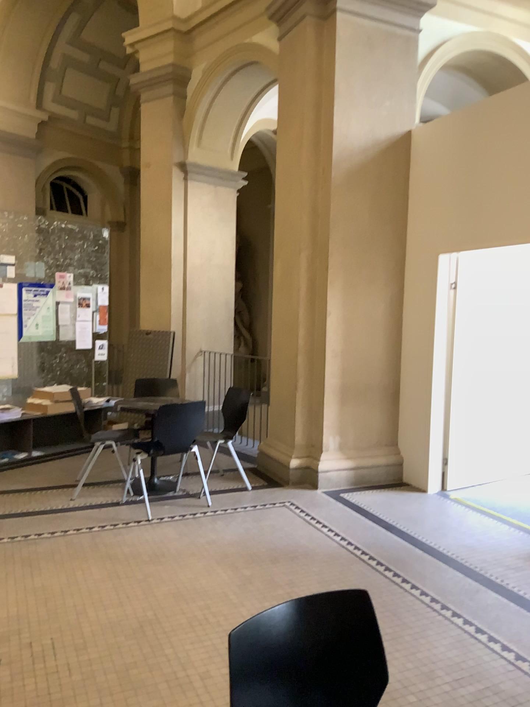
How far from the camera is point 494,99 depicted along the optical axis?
4.28 m

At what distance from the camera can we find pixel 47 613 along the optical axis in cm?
282

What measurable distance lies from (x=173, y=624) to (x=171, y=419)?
66.3 inches

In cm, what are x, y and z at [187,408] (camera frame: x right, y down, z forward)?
(-56, 41, 422)

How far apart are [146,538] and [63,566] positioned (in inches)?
22.5

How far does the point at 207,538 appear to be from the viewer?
12.4 ft

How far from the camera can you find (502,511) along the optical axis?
14.1ft

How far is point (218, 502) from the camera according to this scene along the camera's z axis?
450 centimetres

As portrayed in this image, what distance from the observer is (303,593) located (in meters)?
3.13

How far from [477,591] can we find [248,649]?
2321 mm

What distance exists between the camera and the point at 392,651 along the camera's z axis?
2.57 metres

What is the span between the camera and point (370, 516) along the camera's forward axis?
4.28 metres

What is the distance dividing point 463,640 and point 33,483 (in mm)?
3458

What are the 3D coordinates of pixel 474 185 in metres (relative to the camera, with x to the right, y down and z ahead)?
(1.58, -1.26, 4.45)

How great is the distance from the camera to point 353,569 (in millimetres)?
3412

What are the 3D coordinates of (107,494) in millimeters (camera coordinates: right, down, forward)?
(-1230, 1109, 4551)
